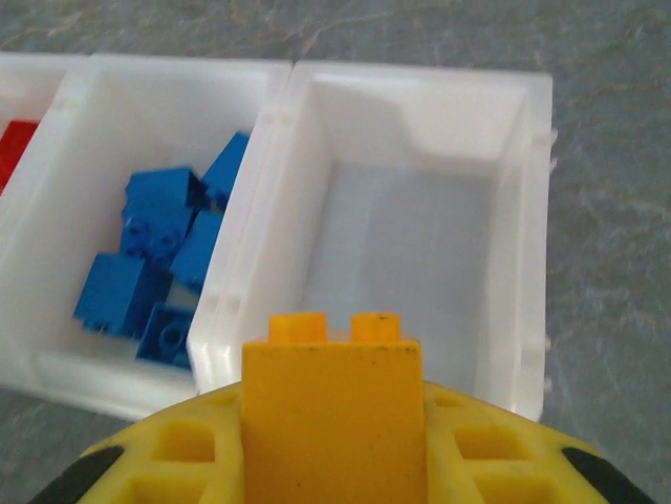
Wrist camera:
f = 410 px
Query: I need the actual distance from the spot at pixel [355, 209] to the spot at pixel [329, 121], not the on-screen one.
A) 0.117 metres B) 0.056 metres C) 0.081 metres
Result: B
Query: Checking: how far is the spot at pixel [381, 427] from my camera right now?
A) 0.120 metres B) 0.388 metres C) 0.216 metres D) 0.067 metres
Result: D
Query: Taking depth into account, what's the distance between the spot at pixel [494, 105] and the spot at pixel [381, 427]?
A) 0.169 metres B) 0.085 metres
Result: A
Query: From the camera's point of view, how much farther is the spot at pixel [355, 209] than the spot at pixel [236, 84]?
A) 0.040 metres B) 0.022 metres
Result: A
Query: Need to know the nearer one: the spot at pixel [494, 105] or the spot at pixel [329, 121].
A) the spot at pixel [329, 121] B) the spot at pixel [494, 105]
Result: B
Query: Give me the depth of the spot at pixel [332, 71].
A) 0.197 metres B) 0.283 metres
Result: A
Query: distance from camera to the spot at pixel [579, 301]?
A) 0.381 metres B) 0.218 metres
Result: B
